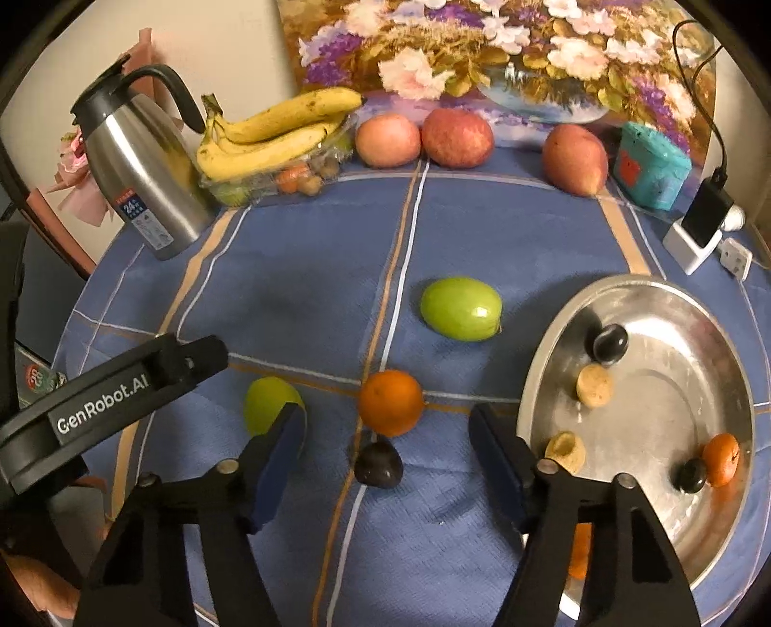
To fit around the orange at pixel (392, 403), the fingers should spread 34 mm.
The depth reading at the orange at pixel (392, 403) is 146 mm.
